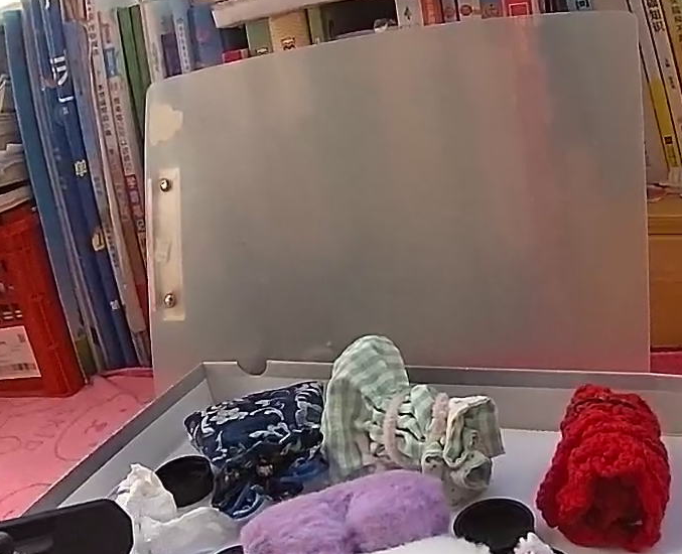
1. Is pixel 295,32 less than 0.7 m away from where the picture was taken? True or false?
true
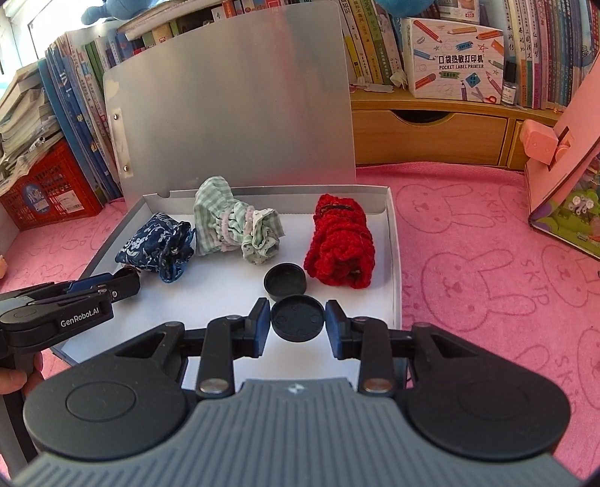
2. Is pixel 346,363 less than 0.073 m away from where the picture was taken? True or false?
false
